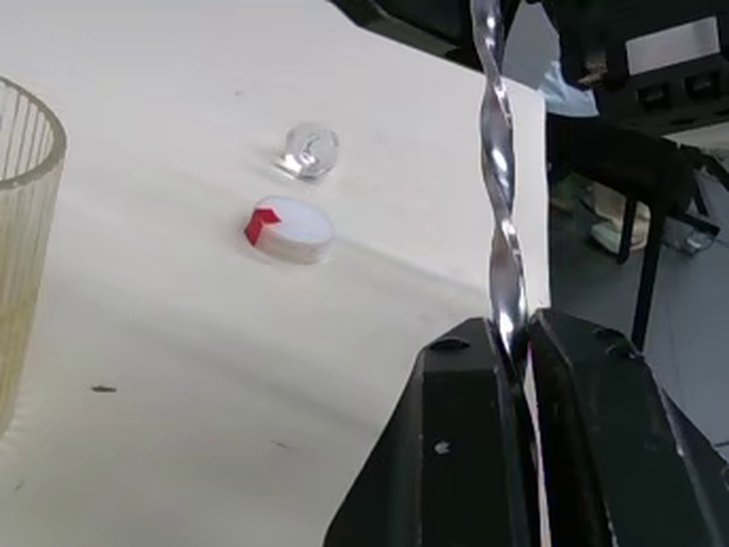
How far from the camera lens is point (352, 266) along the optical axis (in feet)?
1.319

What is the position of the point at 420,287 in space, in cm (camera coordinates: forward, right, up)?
(40.7, 2.8, -0.7)

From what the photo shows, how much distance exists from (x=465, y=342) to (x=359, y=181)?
15.41 inches

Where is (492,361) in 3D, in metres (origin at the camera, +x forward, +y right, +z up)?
(0.082, 0.013, -0.009)

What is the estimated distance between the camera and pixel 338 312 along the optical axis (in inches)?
14.45

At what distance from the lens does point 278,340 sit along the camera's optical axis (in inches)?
13.34

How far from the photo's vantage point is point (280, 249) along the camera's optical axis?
386 mm

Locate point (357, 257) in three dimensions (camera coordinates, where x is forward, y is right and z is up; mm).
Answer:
(411, -3, 8)

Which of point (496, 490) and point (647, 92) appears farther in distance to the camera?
point (647, 92)

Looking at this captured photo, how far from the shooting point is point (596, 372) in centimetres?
7.6

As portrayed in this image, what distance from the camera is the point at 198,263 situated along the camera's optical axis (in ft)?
1.190

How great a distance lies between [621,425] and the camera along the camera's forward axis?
6.9cm

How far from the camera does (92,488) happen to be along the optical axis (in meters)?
0.256

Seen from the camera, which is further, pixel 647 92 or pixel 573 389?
pixel 647 92

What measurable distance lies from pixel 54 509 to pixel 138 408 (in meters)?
0.048

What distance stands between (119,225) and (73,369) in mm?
92

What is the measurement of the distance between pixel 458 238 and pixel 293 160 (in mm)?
100

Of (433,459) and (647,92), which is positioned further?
(647,92)

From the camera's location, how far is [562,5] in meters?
0.172
